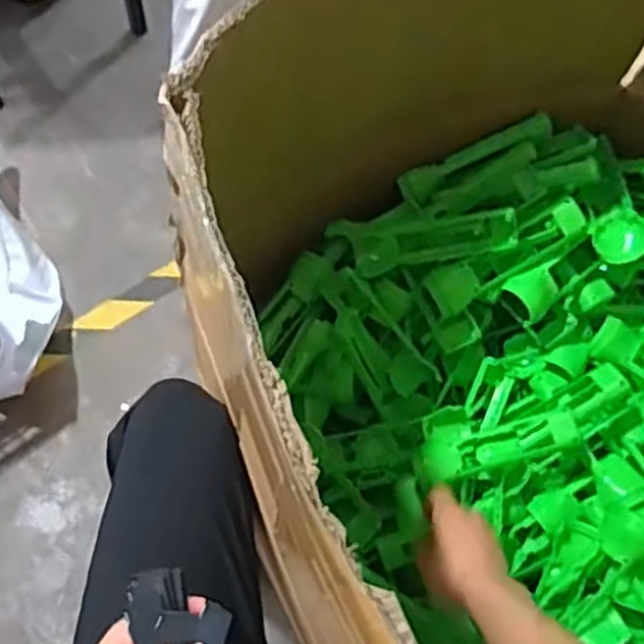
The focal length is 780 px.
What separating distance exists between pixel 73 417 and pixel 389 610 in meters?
0.915

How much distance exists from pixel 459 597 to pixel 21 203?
42.59 inches

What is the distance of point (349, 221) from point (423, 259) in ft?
0.299

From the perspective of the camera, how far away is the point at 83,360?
1.236 meters

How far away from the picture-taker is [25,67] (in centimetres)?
146.2

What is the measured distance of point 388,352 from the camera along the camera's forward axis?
2.860 feet

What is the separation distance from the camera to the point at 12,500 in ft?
3.736

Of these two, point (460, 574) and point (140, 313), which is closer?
point (460, 574)

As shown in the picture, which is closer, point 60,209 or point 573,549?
point 573,549

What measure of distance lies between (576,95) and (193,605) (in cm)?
62.8

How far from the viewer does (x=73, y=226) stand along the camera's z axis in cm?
137.9

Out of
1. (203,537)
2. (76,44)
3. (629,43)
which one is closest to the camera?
(203,537)

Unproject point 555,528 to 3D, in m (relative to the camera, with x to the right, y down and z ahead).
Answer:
(0.244, 0.218, 0.836)

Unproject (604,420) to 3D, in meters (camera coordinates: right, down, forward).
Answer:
(0.296, 0.106, 0.856)

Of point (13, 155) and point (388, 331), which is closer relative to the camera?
point (388, 331)

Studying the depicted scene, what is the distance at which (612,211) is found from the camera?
33.76 inches

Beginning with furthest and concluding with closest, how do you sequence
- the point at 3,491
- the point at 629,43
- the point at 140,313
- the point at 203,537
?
the point at 140,313, the point at 3,491, the point at 629,43, the point at 203,537

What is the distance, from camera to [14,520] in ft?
3.700

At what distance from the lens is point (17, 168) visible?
1.400m

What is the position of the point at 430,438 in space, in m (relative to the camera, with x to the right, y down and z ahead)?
(0.112, 0.124, 0.830)

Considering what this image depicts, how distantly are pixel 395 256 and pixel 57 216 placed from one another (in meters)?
0.782

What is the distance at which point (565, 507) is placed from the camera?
0.843m

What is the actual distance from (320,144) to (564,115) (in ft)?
0.929
